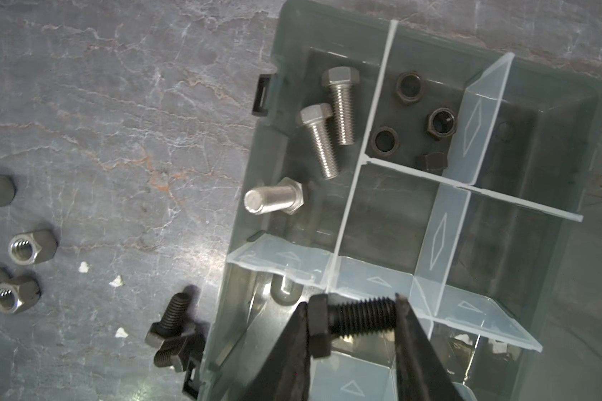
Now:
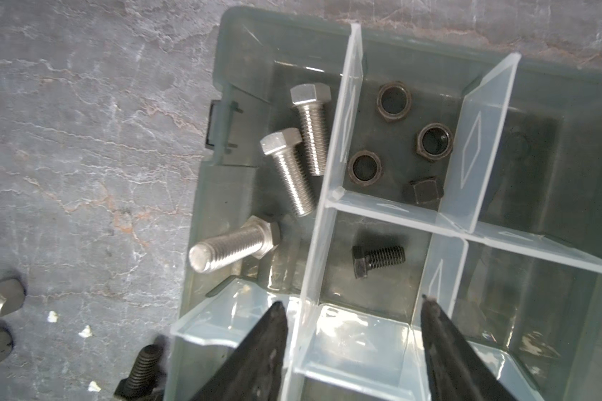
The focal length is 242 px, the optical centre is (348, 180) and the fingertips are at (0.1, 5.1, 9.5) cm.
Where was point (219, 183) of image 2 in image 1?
[266, 144]
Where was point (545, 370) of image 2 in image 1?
[519, 310]
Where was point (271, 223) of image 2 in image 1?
[301, 183]
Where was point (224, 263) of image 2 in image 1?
[270, 210]
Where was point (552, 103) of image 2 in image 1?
[533, 97]
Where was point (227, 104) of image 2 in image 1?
[282, 77]
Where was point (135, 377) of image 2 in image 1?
[168, 318]
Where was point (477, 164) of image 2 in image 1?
[477, 137]
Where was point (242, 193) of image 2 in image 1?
[277, 158]
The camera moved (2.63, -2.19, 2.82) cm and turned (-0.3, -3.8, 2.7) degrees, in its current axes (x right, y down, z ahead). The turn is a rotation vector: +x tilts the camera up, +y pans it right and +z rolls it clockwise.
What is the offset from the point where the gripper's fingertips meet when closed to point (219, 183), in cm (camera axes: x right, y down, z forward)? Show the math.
In image 1: (266, 144)
Lens distortion: small
Corrected for the turn = (266, 144) rotated by (0.3, 3.8, -2.7) degrees = (282, 147)
Shift in x = 282 - 219 = 63 px
Pixels from centre = 282 - 348 = -66 px
Depth = (focal length · move right - pixels from centre · move ahead) / shift = (242 · 2.63 - (-66) · 2.82) / 63 = (636.46 - (-186.12)) / 63 = 822.58 / 63 = 13.1 cm
Right of the camera = (x - centre x) · depth / focal length = (219 - 348) · 13.1 / 242 = -7.0 cm
Down from the camera = (y - centre y) · depth / focal length = (183 - 180) · 13.1 / 242 = 0.2 cm
From the fingertips = (right, down, depth) - fingertips = (-7.0, 0.2, 13.1) - (0.1, 5.1, 9.5) = (-7.1, -4.9, 3.6) cm
Would the fingertips close on that exact spot? no
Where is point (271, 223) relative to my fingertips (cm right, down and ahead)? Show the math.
In image 1: (301, 183)
Lens distortion: small
Corrected for the turn = (301, 183) rotated by (0.3, 3.8, -2.7) degrees = (318, 184)
Shift in x = 318 - 271 = 47 px
Pixels from centre = 318 - 348 = -30 px
Depth = (focal length · move right - pixels from centre · move ahead) / shift = (242 · 2.63 - (-30) · 2.82) / 47 = (636.46 - (-84.6)) / 47 = 721.06 / 47 = 15.3 cm
Right of the camera ≈ -4.9 cm
Down from the camera ≈ 2.5 cm
From the fingertips = (right, down, depth) - fingertips = (-4.9, 2.5, 15.3) - (0.1, 5.1, 9.5) = (-5.0, -2.6, 5.8) cm
Would the fingertips close on that exact spot? no
